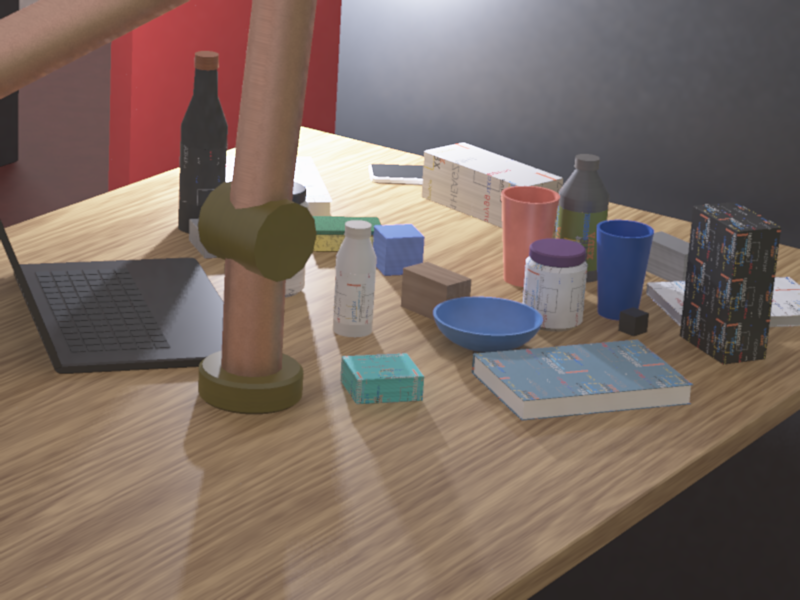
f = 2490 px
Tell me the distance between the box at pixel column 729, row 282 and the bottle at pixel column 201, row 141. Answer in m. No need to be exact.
0.7
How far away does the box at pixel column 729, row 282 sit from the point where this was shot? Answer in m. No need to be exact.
2.8
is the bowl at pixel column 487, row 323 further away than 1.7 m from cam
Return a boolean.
true
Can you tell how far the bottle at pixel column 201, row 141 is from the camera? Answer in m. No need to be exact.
3.1
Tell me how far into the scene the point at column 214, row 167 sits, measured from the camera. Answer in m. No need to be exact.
3.2
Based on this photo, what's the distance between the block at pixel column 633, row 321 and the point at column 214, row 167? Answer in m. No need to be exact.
0.6
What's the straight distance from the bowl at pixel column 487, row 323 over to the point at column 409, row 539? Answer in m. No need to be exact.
0.6
